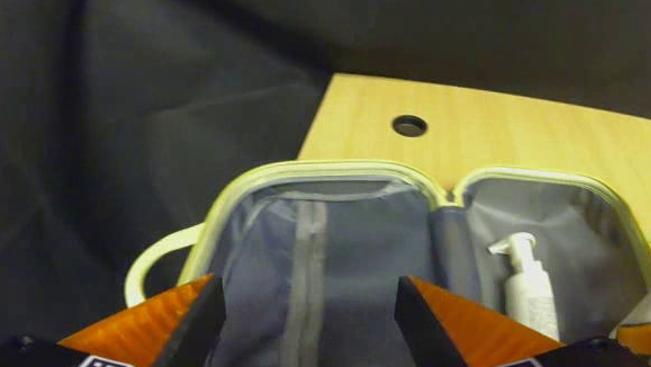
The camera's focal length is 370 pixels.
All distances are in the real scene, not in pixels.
distance the spot at pixel column 552, row 16 to the spot at pixel column 377, row 166 - 37.6 centimeters
Euclidean distance the spot at pixel column 306, row 260 to the spot at pixel column 268, row 191 - 9.3 centimeters
range delta the spot at pixel column 377, row 166 minus the spot at pixel column 209, row 288 - 25.1 centimeters
farther from camera (the spot at pixel column 63, row 24 vs the spot at pixel column 306, row 260) - the spot at pixel column 63, row 24
